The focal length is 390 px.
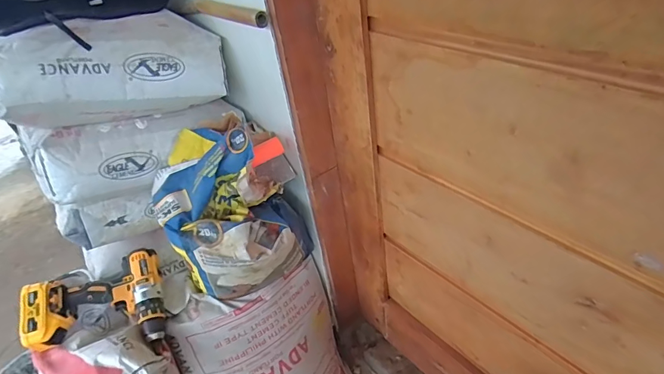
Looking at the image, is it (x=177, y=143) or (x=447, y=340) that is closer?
(x=177, y=143)

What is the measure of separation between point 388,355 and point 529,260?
2.125 feet

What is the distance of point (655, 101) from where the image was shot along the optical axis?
329 millimetres

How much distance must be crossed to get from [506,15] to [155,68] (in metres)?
0.554

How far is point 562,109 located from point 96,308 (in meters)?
0.895

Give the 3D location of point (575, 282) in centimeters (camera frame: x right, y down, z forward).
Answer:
(31.4, 12.3, 49.6)

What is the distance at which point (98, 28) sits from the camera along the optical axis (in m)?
0.670

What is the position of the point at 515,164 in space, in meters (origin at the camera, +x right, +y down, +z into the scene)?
(0.227, -0.027, 0.478)

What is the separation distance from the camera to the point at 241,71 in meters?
0.764

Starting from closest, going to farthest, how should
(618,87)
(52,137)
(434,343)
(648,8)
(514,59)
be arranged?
(648,8)
(618,87)
(514,59)
(52,137)
(434,343)

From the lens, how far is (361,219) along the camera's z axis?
84.9cm

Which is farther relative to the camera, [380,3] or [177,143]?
[177,143]

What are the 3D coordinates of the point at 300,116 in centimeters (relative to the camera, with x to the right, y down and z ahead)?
(-5.5, -12.5, 69.6)

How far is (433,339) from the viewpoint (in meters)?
0.871

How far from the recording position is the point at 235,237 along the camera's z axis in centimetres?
66.9

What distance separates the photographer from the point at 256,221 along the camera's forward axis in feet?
2.373

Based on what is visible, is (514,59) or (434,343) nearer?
(514,59)

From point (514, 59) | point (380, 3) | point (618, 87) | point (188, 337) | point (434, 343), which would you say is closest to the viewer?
point (618, 87)

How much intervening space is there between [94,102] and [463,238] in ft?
2.097

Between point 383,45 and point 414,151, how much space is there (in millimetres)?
169

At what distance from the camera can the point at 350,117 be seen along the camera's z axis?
695 millimetres

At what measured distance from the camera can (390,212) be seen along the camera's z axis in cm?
76.1

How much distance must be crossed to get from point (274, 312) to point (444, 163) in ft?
1.621
